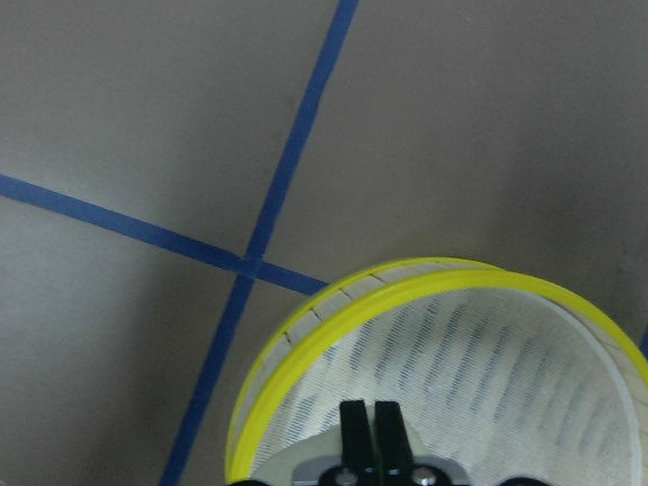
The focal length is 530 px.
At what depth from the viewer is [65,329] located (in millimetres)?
276

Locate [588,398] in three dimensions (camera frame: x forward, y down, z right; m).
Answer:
(0.283, 0.084, 0.142)

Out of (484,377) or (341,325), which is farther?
(484,377)

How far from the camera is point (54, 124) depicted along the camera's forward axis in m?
0.269

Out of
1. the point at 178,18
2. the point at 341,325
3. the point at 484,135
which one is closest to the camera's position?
the point at 341,325

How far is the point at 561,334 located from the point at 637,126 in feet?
0.451

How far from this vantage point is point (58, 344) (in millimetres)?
276

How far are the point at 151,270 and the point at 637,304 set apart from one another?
28.6 cm

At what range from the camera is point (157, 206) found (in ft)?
0.913

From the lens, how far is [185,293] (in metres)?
0.283

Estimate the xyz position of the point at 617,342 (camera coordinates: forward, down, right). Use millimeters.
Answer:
(257, 49, 144)

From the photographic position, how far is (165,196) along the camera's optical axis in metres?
0.279

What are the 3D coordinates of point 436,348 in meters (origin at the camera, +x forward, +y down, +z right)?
(0.276, 0.055, 0.059)

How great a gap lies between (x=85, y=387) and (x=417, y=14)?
0.882 ft

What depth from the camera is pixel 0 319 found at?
0.271 meters

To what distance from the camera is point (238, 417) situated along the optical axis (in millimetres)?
262

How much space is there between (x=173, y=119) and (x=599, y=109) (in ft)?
0.798

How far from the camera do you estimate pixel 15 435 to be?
275 millimetres

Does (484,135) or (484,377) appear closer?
(484,377)

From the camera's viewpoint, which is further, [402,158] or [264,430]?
[402,158]

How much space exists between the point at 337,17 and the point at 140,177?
0.136m

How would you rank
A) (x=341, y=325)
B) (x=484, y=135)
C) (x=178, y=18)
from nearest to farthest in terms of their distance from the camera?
(x=341, y=325), (x=178, y=18), (x=484, y=135)

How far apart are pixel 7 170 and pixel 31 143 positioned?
0.72 inches
